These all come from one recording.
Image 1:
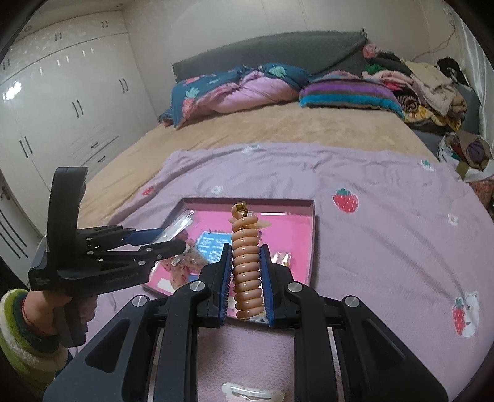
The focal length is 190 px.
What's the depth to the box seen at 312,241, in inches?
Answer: Roughly 11.2 inches from the viewpoint.
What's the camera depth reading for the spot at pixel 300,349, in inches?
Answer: It's roughly 1.7 inches from the lens.
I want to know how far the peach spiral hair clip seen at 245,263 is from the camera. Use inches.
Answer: It's roughly 4.4 inches from the lens.
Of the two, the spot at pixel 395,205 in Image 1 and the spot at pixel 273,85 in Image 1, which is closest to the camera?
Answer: Closer: the spot at pixel 395,205 in Image 1
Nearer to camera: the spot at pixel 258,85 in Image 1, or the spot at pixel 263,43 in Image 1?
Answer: The closer one is the spot at pixel 258,85 in Image 1.
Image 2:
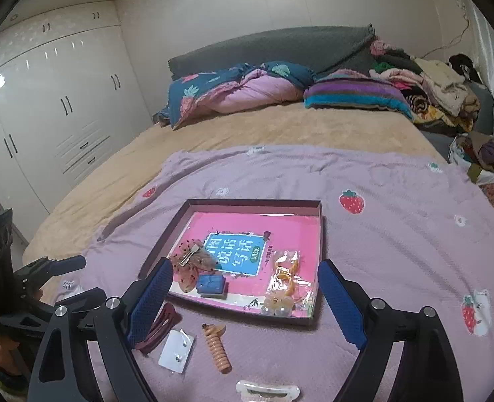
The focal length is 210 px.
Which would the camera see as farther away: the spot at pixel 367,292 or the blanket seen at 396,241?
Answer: The blanket seen at 396,241 sits farther back.
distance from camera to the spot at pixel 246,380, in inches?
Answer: About 7.4 inches.
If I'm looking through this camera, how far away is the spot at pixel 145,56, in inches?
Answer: 77.8 inches, roughly.
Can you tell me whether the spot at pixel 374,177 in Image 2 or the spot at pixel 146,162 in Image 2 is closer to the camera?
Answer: The spot at pixel 374,177 in Image 2, by the look of it.
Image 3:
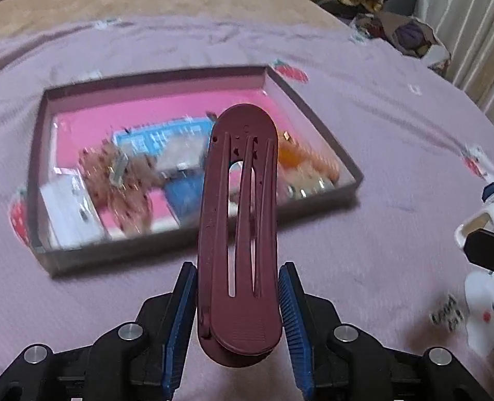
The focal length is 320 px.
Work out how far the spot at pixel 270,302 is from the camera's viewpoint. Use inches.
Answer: It's 4.3 inches away.
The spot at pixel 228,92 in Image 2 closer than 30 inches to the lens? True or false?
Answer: False
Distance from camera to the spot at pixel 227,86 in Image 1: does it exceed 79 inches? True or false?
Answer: False
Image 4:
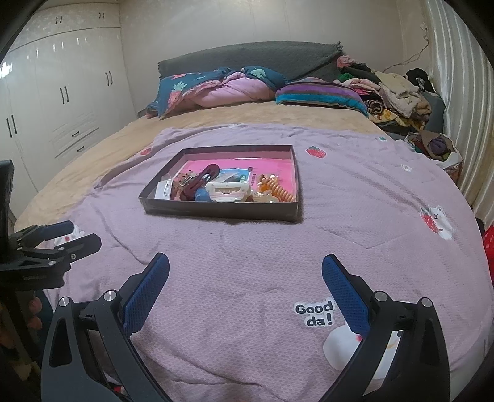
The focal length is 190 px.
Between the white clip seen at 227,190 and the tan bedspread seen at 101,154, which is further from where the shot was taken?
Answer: That's the tan bedspread.
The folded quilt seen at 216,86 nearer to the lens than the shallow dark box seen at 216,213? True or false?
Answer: False
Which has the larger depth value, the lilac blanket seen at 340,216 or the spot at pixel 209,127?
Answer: The spot at pixel 209,127.
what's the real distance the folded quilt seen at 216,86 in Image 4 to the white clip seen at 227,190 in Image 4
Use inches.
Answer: About 48.2 inches apart.
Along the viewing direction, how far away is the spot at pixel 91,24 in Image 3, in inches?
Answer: The camera is 19.5 inches from the spot at pixel 91,24 in Image 3.
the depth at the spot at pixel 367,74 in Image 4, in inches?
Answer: Looks like 46.7 inches.
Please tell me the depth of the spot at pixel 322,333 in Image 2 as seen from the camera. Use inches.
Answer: The depth is 8.6 inches.
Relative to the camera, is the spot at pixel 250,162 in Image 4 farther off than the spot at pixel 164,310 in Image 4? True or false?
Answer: True
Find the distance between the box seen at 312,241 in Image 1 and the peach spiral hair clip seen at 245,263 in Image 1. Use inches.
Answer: Around 8.0 inches.
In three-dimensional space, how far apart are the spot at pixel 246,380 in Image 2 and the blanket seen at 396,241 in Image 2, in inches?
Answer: Estimated: 12.9 inches.
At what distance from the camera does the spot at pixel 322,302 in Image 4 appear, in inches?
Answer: It's roughly 7.4 inches from the lens.
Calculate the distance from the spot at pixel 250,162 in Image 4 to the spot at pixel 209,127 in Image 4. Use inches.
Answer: Just about 13.4 inches.
